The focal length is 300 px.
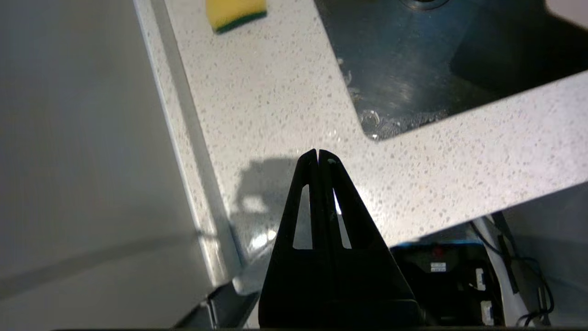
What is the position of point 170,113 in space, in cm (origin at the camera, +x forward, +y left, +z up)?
(27.0, 11.5, 5.2)

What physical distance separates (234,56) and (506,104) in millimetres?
275

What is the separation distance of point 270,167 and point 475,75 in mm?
398

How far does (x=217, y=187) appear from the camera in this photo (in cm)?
29.0

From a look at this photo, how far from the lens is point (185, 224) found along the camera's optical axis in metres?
0.246

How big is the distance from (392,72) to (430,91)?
2.69 inches

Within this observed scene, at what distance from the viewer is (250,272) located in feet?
0.929

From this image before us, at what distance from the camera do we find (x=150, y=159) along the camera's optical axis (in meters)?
0.233

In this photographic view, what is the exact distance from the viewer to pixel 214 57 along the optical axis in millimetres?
312

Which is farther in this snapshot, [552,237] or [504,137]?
[552,237]

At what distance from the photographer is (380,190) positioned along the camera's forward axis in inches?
11.22

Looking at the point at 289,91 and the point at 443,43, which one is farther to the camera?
the point at 443,43

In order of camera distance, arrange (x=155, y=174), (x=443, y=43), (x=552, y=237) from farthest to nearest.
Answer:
(x=552, y=237), (x=443, y=43), (x=155, y=174)

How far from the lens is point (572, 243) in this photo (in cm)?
74.9

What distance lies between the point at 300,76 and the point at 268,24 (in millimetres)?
68

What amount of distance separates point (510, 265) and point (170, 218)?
3.253 ft

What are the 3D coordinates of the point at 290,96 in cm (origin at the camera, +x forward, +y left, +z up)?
(30.1, 0.5, 7.4)

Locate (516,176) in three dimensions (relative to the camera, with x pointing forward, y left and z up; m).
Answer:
(0.278, -0.208, -0.006)

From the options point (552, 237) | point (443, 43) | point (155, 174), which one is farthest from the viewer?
point (552, 237)

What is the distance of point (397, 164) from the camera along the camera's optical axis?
0.286 meters

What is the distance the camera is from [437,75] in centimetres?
48.2

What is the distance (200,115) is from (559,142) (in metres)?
0.351
